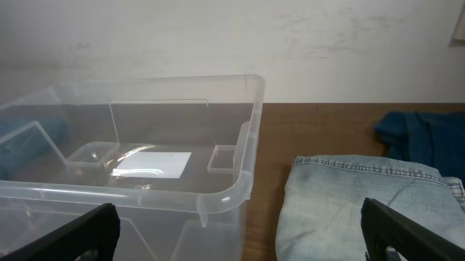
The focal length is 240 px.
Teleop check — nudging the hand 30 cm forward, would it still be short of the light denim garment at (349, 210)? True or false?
false
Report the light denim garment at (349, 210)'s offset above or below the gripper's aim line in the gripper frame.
11.6 cm down
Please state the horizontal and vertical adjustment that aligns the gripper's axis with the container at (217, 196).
0.9 cm left / 3.3 cm down
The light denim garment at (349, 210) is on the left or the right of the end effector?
right
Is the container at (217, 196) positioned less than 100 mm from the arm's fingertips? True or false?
true
